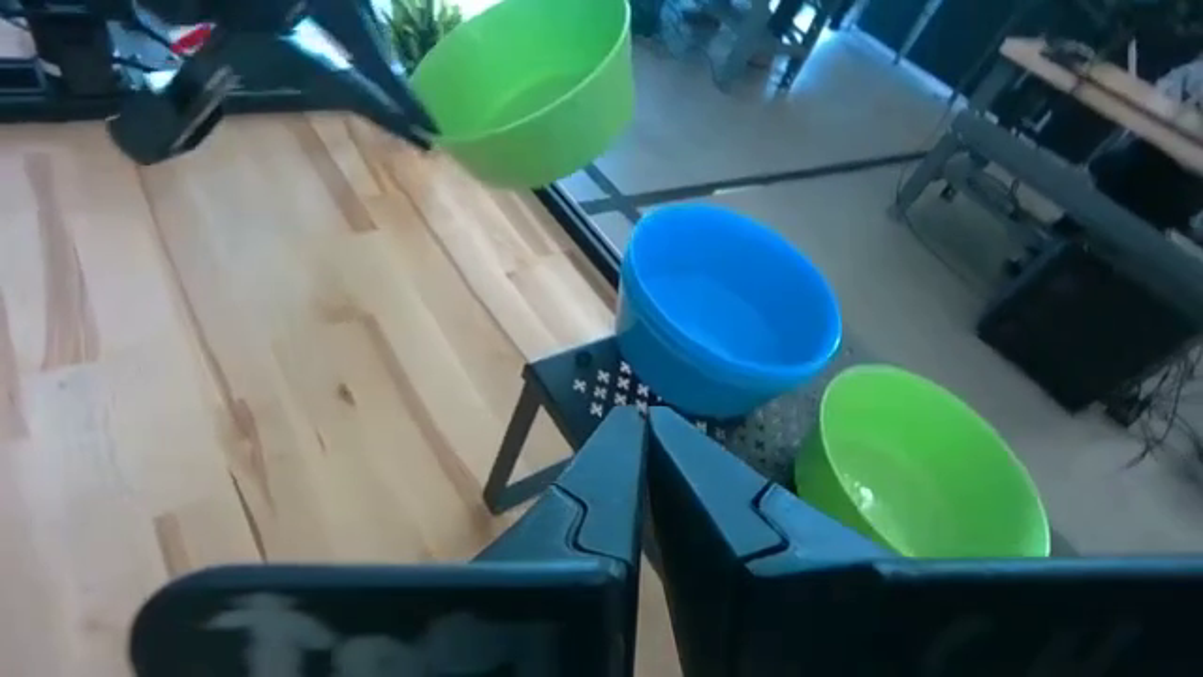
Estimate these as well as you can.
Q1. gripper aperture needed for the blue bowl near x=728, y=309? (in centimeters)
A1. 11.3 centimeters

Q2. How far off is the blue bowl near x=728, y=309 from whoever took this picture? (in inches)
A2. Roughly 14.6 inches.

